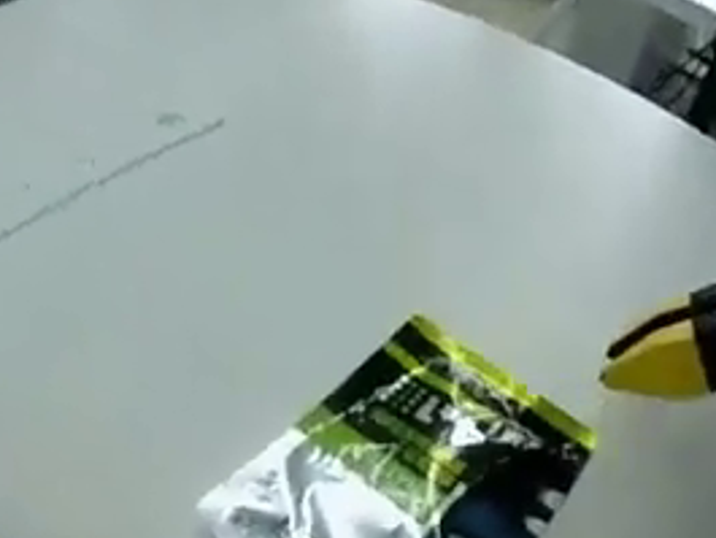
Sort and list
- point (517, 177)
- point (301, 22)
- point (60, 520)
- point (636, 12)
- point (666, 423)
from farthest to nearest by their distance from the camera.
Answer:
point (636, 12) → point (301, 22) → point (517, 177) → point (666, 423) → point (60, 520)

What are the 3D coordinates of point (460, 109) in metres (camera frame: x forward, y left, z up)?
(0.505, -0.093, 0.147)

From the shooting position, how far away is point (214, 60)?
536mm

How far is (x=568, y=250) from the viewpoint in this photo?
0.375 m

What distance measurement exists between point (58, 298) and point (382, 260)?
0.624 feet

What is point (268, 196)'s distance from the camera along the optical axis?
37.7 cm

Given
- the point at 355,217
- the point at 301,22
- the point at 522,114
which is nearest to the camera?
the point at 355,217

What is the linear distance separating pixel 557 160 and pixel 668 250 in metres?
0.120

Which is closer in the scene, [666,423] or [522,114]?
[666,423]

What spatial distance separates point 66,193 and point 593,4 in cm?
211.5

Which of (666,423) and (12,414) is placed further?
(666,423)

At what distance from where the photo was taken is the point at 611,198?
434 mm

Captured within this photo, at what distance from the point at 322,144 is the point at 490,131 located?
0.495ft

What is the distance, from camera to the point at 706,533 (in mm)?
230

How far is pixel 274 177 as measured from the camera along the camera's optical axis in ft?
1.288

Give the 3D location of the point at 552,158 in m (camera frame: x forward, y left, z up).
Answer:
(0.464, -0.164, 0.098)

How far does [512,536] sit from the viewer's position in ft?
0.730

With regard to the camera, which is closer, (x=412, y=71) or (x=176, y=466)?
(x=176, y=466)

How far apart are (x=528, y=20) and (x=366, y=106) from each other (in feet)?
11.214

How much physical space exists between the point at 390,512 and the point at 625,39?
2.190m

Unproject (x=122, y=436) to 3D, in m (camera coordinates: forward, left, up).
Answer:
(0.238, 0.107, -0.073)

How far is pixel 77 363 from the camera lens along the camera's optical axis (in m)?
0.264

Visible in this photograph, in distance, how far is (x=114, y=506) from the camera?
0.698 ft
